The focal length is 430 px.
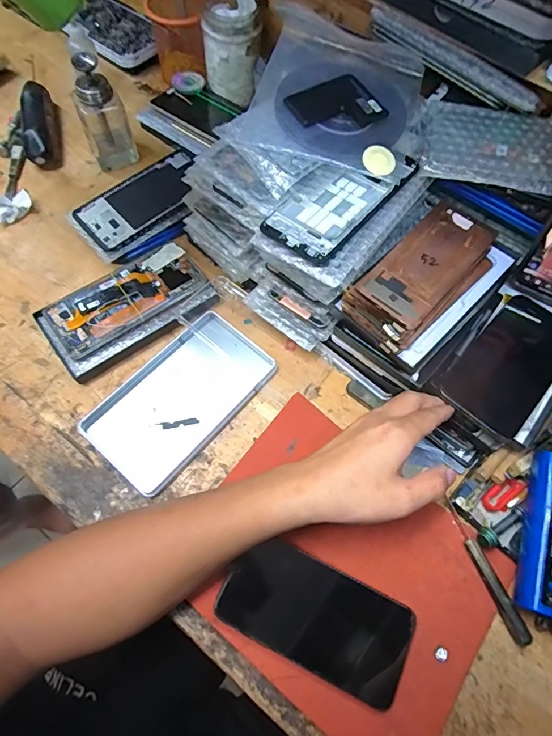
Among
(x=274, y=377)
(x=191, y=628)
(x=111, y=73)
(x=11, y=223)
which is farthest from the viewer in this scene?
(x=111, y=73)

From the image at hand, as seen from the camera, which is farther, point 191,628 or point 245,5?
point 245,5

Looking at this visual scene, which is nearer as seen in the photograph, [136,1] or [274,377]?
[274,377]

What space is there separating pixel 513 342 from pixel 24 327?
1.844ft

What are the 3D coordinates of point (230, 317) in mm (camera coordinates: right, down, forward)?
(-51, -58, 489)

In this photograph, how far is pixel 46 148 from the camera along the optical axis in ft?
1.773

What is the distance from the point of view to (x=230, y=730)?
48.0cm

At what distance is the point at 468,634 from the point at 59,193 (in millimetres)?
654

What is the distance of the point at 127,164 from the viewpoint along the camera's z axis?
1.872 ft

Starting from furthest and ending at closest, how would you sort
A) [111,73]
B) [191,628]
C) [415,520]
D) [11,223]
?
[111,73]
[11,223]
[415,520]
[191,628]

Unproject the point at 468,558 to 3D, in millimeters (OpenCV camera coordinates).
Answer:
(171, 169, 382)

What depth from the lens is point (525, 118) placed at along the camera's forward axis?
40.5cm

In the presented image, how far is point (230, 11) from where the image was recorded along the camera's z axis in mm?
522

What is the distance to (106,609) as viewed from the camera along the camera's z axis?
0.301m

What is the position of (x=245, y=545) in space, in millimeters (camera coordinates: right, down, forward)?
(-23, 132, 320)

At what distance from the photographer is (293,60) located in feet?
1.358

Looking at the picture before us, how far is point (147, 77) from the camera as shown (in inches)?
24.90

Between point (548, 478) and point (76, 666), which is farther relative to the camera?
point (76, 666)

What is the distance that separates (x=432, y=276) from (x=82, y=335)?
1.154 feet

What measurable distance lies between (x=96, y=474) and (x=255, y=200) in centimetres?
29.1

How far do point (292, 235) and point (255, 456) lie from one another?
20.6cm

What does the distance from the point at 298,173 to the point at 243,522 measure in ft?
0.972

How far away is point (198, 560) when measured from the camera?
1.033 ft
